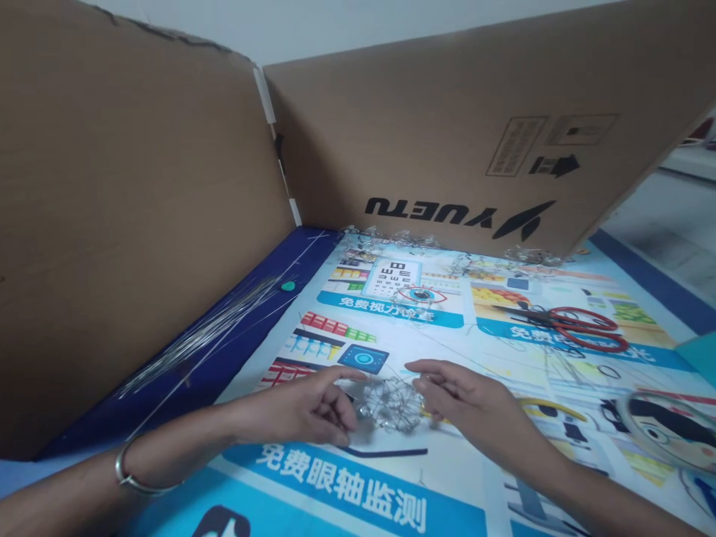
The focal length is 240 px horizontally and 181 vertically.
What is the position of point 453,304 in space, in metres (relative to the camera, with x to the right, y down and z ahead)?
(0.164, 0.084, 0.438)

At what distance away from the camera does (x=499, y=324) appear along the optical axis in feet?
1.310

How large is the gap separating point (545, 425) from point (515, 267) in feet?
1.129

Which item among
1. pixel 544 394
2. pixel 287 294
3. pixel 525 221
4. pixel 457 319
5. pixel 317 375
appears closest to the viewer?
pixel 317 375

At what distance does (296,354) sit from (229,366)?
0.095m

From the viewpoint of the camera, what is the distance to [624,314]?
16.96 inches

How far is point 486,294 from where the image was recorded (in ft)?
1.522

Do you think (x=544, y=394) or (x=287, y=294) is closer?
(x=544, y=394)

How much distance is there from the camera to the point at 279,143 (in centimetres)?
53.9

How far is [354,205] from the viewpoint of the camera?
1.974 ft

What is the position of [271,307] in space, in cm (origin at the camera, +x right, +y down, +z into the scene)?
(-16.0, 9.5, 41.5)

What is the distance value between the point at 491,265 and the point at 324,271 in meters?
0.338

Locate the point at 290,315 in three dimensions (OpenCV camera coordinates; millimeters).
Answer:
(-120, 108, 399)

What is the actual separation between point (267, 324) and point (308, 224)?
0.452 meters

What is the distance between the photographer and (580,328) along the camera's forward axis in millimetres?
396

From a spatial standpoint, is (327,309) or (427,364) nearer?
(427,364)

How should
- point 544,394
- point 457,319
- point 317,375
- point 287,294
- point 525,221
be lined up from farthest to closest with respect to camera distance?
point 525,221 → point 287,294 → point 457,319 → point 544,394 → point 317,375

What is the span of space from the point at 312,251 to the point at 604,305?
0.567 m

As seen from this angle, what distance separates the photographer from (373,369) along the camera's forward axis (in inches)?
12.72

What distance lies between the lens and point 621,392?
1.032 feet

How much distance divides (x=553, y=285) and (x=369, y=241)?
1.244 ft

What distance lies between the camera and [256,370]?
31.0 centimetres

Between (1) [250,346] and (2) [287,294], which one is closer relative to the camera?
(1) [250,346]
